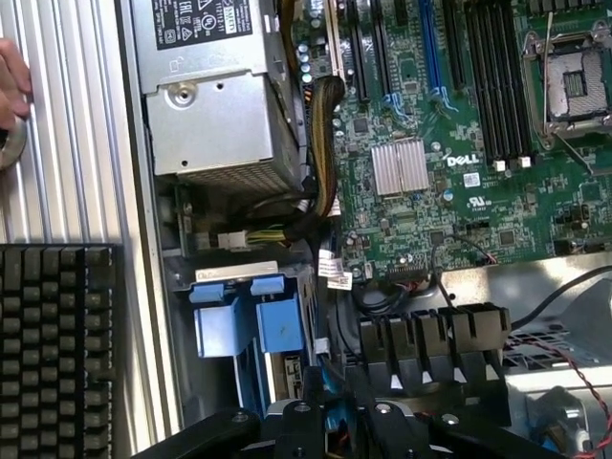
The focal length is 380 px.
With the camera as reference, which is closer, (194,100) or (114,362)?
(194,100)

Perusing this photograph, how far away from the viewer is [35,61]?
379 millimetres

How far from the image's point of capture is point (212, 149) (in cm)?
18.9

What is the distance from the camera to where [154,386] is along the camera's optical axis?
36.6cm

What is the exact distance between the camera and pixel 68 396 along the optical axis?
0.333 meters

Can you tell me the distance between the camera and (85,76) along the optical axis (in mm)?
374

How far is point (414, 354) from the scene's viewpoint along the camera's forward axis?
0.248 meters

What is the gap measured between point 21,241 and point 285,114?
31.1 cm

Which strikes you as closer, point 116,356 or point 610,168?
point 610,168

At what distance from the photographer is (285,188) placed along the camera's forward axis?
0.923 feet

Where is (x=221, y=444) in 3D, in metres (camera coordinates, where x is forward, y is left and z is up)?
(0.090, 0.020, -0.051)

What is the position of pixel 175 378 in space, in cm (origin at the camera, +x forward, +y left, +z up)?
(18.6, 6.5, -7.2)

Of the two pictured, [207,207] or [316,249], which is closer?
[207,207]

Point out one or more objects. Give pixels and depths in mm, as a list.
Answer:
- ribbed metal table (68, 144): 374 mm
- power-supply box (207, 115): 189 mm
- disk (261, 322): 193 mm
- motherboard (450, 191): 318 mm
- black keyboard (57, 344): 335 mm

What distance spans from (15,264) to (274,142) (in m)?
0.296

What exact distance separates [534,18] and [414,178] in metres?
0.171

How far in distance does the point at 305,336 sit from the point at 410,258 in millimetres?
156

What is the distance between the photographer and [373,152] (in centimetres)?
31.7
